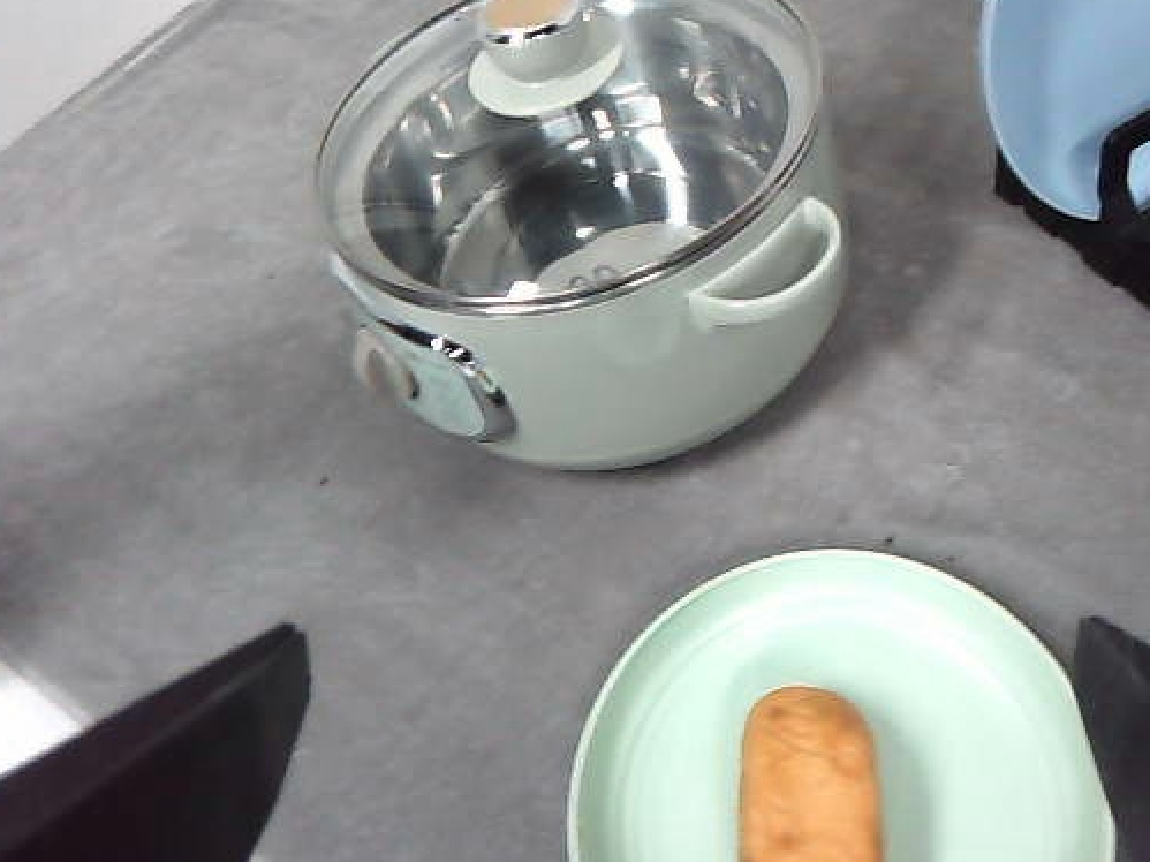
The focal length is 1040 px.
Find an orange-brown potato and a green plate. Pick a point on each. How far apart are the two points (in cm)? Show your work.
Orange-brown potato: pixel (812, 794), depth ≈ 36.0 cm
Green plate: pixel (1001, 840), depth ≈ 38.5 cm
Difference across the image ≈ 7.7 cm
Depth difference = 38.5 − 36.0 = 2.5 cm
Distance = √(difference across the image² + depth difference²) = √(7.7² + 2.5²) = 8.1 cm
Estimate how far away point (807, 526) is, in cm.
48.6
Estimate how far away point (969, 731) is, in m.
0.411
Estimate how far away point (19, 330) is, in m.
0.680
